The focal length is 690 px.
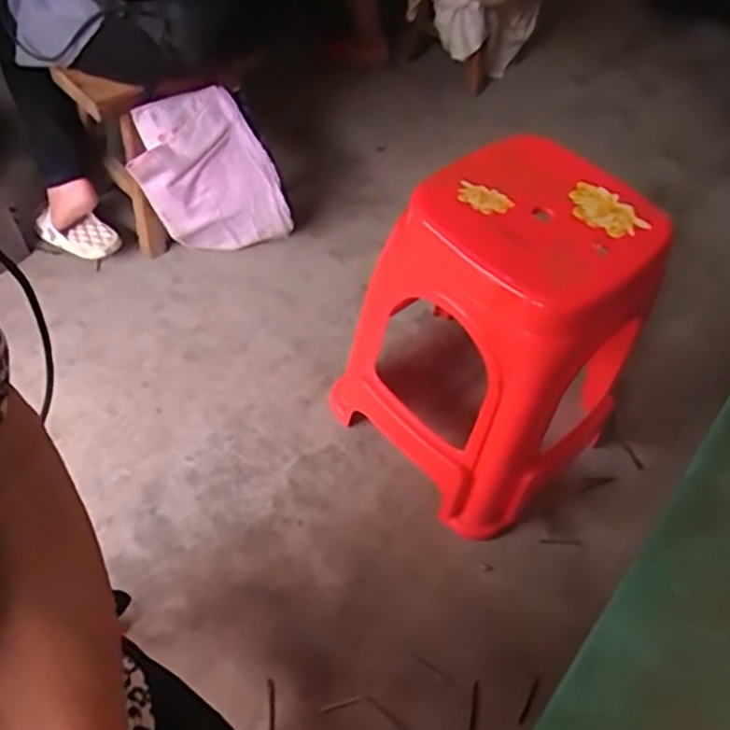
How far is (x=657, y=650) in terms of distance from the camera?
44.5 cm

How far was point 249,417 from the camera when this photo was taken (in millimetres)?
1197

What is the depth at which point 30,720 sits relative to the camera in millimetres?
264

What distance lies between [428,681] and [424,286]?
55.3 cm

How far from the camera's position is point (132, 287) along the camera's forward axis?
4.413 ft

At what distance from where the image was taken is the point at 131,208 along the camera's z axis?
140.3 cm

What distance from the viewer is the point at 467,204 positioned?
0.889 m

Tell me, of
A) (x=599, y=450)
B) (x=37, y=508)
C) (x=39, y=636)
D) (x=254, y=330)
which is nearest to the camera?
(x=39, y=636)

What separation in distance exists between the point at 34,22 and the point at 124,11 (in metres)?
0.238

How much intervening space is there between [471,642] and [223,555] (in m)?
0.391

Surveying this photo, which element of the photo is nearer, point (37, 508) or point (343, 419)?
point (37, 508)

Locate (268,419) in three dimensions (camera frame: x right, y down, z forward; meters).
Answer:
(-0.167, 0.095, 1.194)

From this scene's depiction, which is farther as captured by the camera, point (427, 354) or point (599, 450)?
point (427, 354)

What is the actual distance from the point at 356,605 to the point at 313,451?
26.6 centimetres

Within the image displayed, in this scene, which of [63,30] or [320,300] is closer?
[63,30]

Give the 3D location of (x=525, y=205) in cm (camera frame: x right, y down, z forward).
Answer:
(20.2, -20.1, 86.9)

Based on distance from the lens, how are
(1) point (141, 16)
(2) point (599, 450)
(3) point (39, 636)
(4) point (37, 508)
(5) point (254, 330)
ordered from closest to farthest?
(3) point (39, 636)
(4) point (37, 508)
(1) point (141, 16)
(2) point (599, 450)
(5) point (254, 330)

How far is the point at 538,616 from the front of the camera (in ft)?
3.274

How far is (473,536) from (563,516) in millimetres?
152

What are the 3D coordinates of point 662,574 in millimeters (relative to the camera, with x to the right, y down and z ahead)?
(205, 145, 476)

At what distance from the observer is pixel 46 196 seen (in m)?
1.339

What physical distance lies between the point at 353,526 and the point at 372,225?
2.358ft

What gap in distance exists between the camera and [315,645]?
0.982 metres
